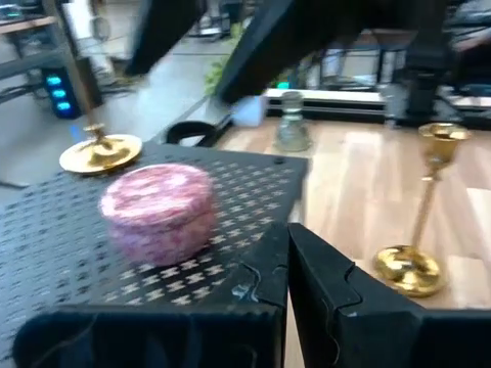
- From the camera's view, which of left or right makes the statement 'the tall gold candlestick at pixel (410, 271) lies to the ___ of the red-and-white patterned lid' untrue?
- Left
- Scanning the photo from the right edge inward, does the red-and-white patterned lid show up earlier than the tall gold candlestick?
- No
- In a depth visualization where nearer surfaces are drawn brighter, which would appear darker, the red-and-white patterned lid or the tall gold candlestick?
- The tall gold candlestick
